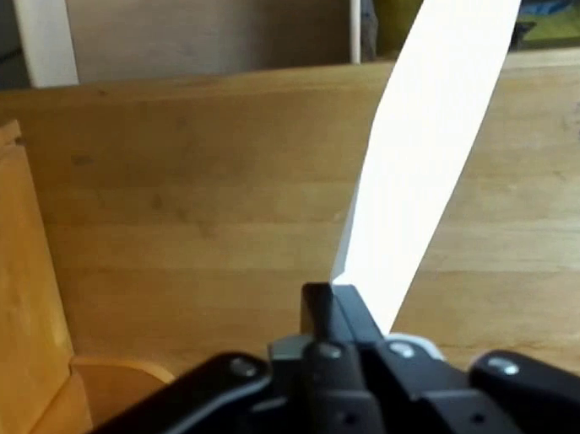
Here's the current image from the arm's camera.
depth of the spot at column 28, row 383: 56 cm
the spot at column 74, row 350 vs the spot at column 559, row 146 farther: the spot at column 74, row 350
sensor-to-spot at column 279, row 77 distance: 56 cm
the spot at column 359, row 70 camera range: 55 cm
